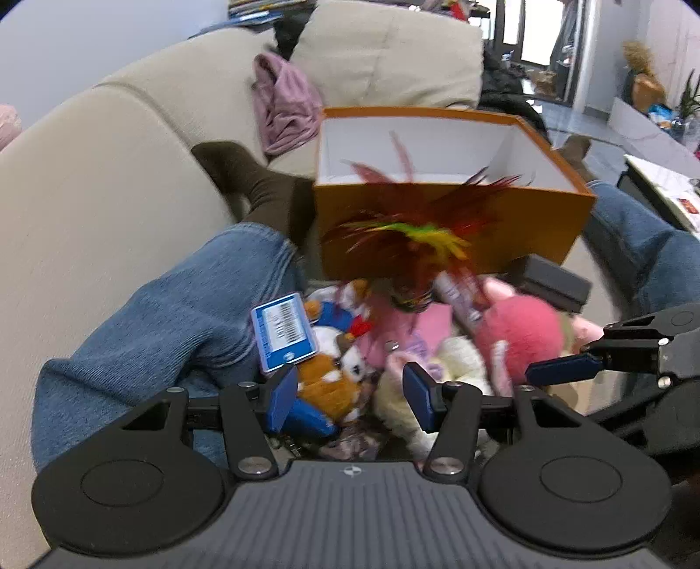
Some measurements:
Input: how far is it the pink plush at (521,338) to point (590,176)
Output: That's roughly 0.471 m.
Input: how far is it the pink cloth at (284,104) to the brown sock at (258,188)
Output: That's roughly 0.248 m.
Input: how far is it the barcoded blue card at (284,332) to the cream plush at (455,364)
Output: That's roughly 0.118 m.
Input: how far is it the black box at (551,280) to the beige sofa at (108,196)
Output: That's roughly 0.449 m.
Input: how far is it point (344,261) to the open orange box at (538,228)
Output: That's roughly 0.216 m.
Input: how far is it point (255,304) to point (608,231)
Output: That's roughly 0.472 m.
